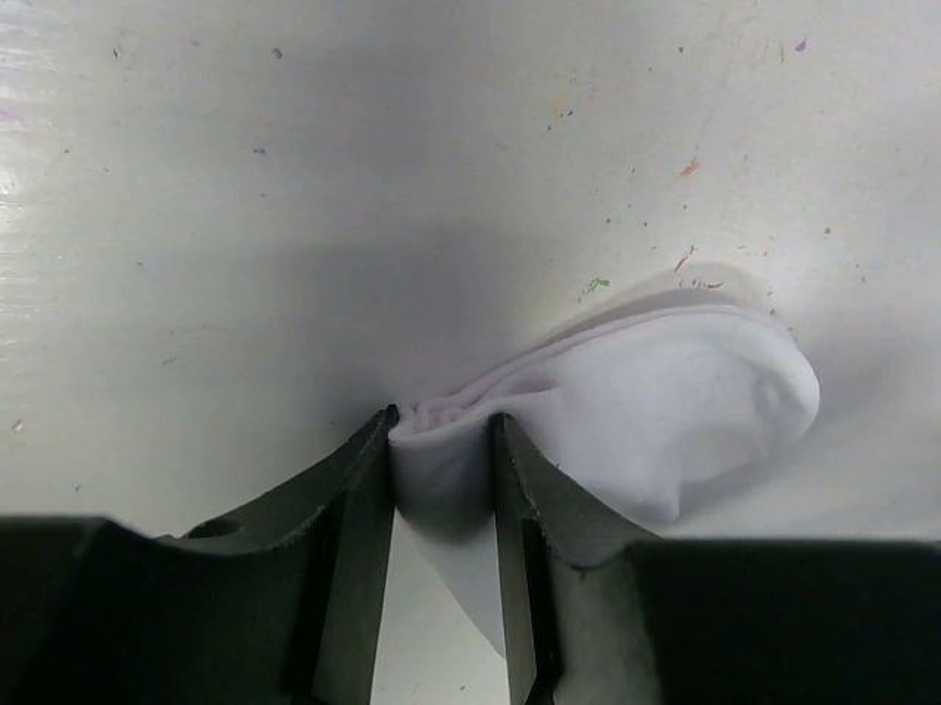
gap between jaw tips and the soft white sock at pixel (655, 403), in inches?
About 3.2 inches straight-line.
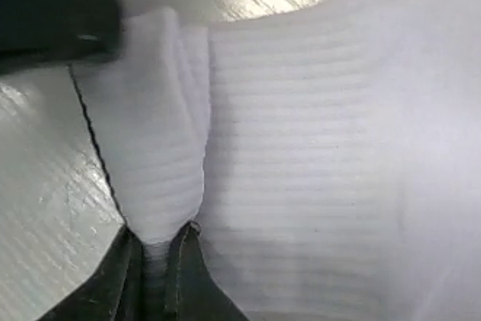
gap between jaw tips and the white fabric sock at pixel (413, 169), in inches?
About 2.5 inches straight-line.
